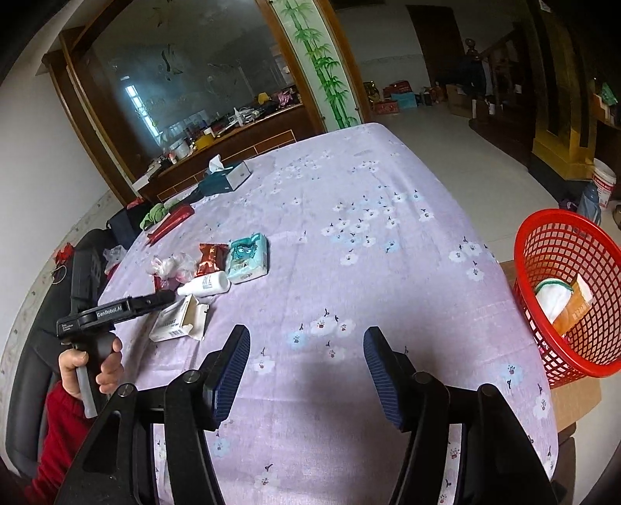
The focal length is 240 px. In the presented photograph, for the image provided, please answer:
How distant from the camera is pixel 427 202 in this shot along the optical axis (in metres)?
0.29

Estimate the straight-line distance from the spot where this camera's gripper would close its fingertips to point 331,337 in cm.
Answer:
9.9

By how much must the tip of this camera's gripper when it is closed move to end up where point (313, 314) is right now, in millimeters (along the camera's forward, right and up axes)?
(118, 7, -12)

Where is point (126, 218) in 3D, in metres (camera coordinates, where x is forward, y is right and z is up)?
(1.180, -1.141, 0.317)

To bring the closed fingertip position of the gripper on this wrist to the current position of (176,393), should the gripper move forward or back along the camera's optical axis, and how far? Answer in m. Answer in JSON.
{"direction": "back", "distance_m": 0.063}

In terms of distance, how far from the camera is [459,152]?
176.5 cm

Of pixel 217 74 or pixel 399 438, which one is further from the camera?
pixel 217 74

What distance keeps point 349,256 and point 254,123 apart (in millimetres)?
1027

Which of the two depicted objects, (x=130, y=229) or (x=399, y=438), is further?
(x=130, y=229)

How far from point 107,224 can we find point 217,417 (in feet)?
6.00

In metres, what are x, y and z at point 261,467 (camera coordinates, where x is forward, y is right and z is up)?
(0.147, -0.037, -0.168)

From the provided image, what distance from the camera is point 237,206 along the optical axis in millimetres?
521

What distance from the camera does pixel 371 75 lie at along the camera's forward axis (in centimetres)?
314.2

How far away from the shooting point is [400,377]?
0.240 ft

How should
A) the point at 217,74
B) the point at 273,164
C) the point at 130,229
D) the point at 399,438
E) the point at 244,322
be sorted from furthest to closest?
the point at 130,229, the point at 217,74, the point at 273,164, the point at 244,322, the point at 399,438

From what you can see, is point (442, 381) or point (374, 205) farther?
point (374, 205)

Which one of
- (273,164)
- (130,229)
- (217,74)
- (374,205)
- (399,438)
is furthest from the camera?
(130,229)

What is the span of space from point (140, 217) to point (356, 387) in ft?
5.37

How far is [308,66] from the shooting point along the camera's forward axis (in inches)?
35.19

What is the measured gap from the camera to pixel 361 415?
0.522ft

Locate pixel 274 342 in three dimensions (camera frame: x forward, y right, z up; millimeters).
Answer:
(241, -33, -78)

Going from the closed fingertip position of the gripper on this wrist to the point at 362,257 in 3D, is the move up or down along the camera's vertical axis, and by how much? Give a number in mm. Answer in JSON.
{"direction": "up", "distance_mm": 49}

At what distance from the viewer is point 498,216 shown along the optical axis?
44.73 inches

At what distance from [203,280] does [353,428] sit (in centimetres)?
26.6

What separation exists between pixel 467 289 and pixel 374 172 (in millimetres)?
300

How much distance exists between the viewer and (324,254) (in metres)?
0.30

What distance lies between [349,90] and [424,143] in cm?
156.2
